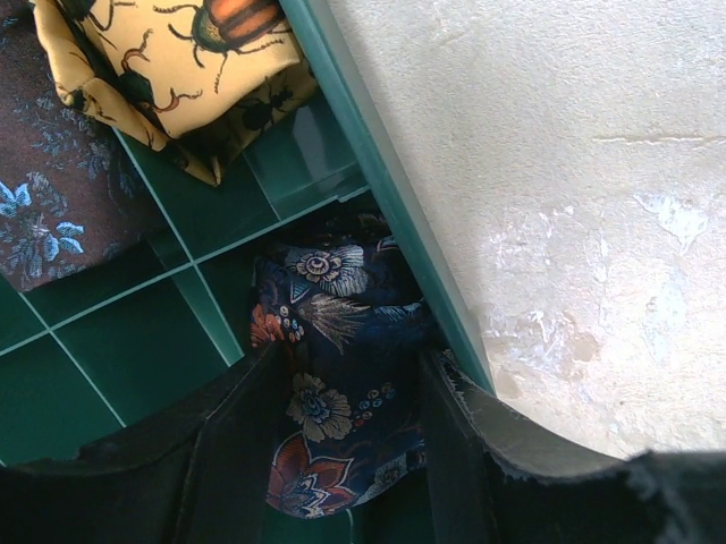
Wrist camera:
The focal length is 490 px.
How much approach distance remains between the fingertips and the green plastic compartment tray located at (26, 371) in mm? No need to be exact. 24mm
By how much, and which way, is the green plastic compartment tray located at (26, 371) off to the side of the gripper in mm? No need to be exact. left by 138mm
